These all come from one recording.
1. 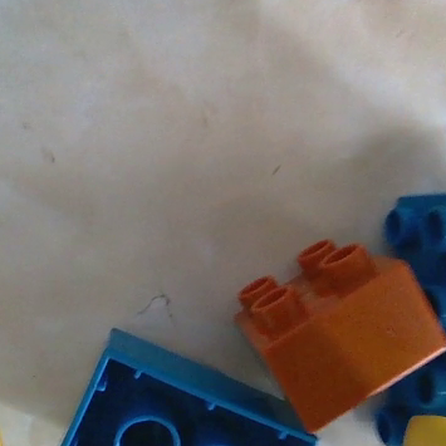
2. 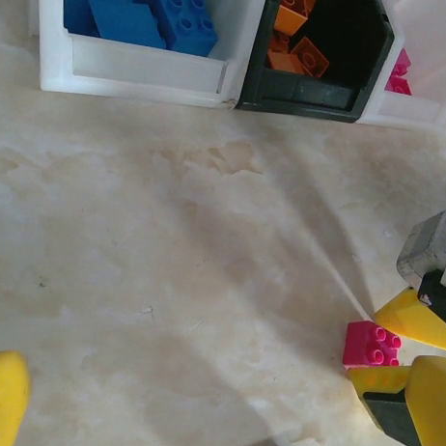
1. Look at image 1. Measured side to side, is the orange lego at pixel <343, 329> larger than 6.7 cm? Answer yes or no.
no
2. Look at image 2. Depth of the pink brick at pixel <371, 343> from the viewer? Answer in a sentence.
Looking through the camera, the pink brick at pixel <371, 343> is about 26.0 cm away.
